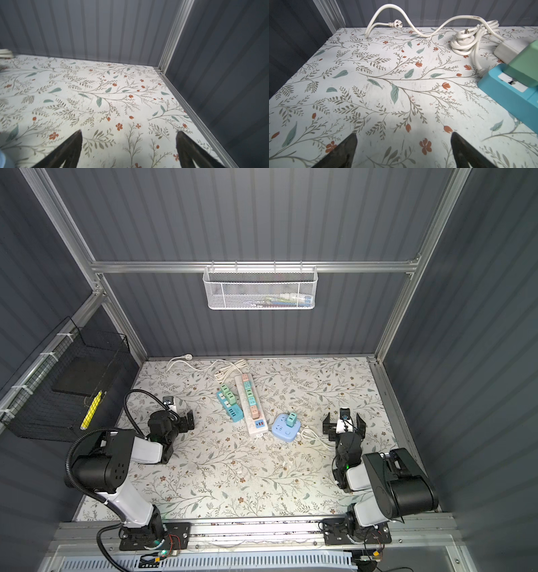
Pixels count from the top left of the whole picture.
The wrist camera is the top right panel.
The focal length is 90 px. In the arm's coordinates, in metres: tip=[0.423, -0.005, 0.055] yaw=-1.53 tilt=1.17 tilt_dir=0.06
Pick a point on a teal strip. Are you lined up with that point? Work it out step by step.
Teal strip: at (509, 90)
Going straight down, the gripper lands at: (404, 146)
Error right in the image ≈ 0.156 m
Error up in the image ≈ 0.059 m
Image right, in the arm's axes = (cos(yaw), sin(yaw)) = (cos(-1.53), sin(-1.53)) = (0.041, -0.999)
Image up, in the arm's axes = (-sin(yaw), cos(yaw)) = (0.999, 0.041)
Move = error right × image right + error up × image up = 0.156 × (0.041, -0.999) + 0.059 × (0.999, 0.041) = (0.065, -0.153) m
New position = tip + move = (0.423, -0.005) + (0.065, -0.153) = (0.488, -0.158) m
Length of the move = √(0.065² + (-0.153)²) = 0.166 m
Lined up (within 0.02 m)? 0.166 ≥ 0.02, so no
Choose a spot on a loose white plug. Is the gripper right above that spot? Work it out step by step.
Loose white plug: at (395, 25)
Going straight down, the gripper lands at: (404, 146)
Error right in the image ≈ -0.024 m
Error up in the image ≈ 0.351 m
Image right, in the arm's axes = (cos(yaw), sin(yaw)) = (cos(-1.53), sin(-1.53)) = (0.041, -0.999)
Image up, in the arm's axes = (-sin(yaw), cos(yaw)) = (0.999, 0.041)
Move = error right × image right + error up × image up = -0.024 × (0.041, -0.999) + 0.351 × (0.999, 0.041) = (0.350, 0.038) m
New position = tip + move = (0.423, -0.005) + (0.350, 0.038) = (0.773, 0.033) m
Length of the move = √(0.350² + 0.038²) = 0.352 m
Lined up (within 0.02 m)? 0.352 ≥ 0.02, so no
